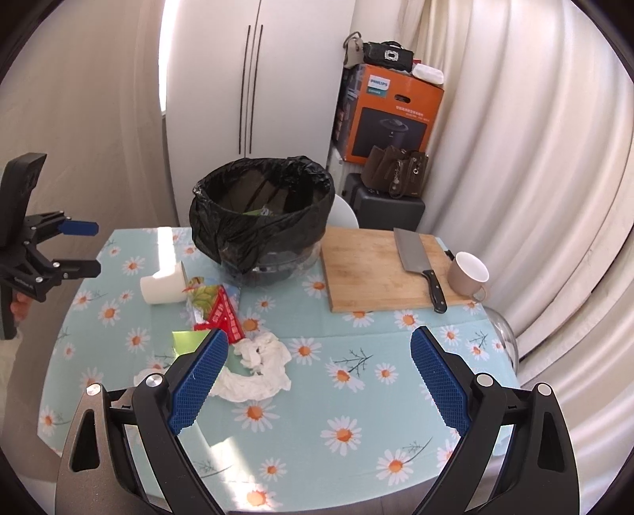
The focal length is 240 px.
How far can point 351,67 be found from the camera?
94.5 cm

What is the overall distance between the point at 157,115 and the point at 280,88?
2.302ft

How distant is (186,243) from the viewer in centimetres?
52.9

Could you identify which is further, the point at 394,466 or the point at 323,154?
the point at 323,154

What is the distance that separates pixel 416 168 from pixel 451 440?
108.4 cm

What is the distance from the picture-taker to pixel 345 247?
570 millimetres

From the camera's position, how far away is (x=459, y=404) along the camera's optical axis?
6.2 centimetres

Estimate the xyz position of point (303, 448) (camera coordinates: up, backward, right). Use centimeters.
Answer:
(-25.7, -26.7, -1.7)

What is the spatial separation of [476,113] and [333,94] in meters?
0.772

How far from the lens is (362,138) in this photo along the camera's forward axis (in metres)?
1.075

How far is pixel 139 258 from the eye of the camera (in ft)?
1.543

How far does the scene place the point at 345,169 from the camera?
124.7 cm

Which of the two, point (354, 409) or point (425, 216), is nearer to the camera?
point (354, 409)

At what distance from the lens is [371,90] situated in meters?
0.890

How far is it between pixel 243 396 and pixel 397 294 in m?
0.353

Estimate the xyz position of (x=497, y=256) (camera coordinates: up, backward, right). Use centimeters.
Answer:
(2.4, -71.0, 66.5)

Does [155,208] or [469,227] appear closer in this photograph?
[469,227]
